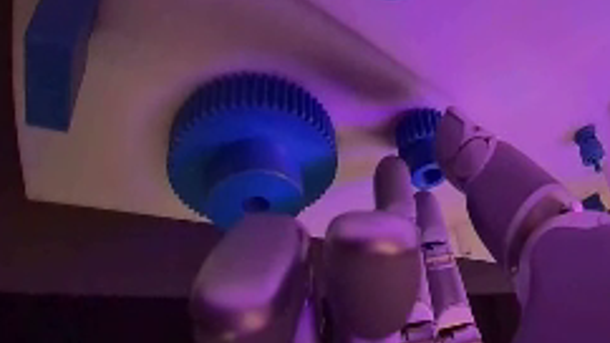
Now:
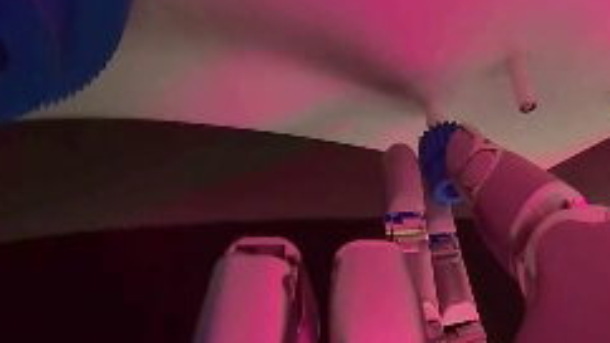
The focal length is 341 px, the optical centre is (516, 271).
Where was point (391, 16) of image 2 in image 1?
[443, 188]
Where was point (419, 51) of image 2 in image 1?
[454, 202]
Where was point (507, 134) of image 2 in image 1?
hidden
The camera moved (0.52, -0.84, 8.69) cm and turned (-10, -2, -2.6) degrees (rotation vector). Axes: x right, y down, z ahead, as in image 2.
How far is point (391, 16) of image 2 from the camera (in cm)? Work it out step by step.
Match in image 1: (443, 188)
Lens distortion: too large to triangulate
Estimated depth ≈ 8.6 cm
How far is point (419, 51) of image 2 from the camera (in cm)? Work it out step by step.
Match in image 1: (454, 202)
Lens distortion: too large to triangulate
Estimated depth ≈ 10.5 cm
